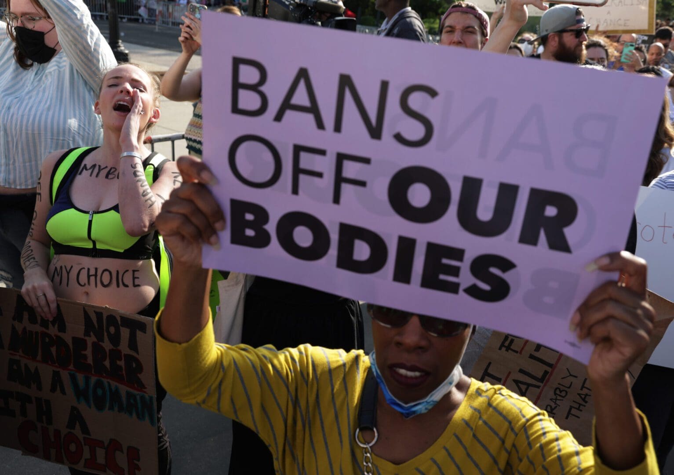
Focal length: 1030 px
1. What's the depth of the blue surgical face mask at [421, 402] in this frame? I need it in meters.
That's 1.760 m.
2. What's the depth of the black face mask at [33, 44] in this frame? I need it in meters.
That's 2.778 m.
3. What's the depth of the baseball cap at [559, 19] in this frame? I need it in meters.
That's 3.413 m.
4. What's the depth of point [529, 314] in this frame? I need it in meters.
That's 1.617 m.
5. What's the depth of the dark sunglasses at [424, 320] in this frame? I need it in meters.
That's 1.735 m.
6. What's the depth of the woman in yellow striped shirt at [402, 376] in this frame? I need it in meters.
That's 1.749 m.
